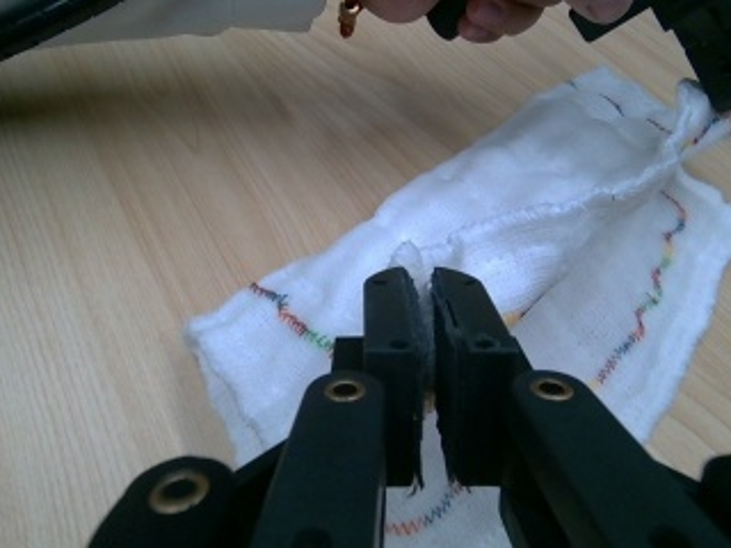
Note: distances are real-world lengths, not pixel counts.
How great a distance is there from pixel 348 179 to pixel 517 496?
0.19 metres

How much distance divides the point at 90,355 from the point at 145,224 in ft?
0.20

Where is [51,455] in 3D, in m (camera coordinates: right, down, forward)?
(-0.099, 0.057, 0.159)

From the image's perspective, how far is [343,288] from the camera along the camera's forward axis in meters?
0.20

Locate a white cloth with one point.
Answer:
(533, 245)

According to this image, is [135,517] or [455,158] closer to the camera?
[135,517]

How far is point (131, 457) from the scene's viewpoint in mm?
161

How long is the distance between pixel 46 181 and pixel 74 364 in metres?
0.09

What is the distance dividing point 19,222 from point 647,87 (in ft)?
1.21

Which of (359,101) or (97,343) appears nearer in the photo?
(97,343)

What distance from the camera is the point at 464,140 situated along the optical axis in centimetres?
27.1

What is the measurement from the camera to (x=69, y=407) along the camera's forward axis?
168mm

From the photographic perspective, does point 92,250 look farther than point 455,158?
No

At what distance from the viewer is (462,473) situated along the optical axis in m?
0.08

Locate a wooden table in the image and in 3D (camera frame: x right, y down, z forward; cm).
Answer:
[110,215], at (-10.9, -2.5, 21.5)

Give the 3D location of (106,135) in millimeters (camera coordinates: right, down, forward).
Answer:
(-125, -67, 242)

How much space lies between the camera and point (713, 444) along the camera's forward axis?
0.18 meters

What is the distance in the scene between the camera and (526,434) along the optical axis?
65 millimetres

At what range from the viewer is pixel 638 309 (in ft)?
0.70
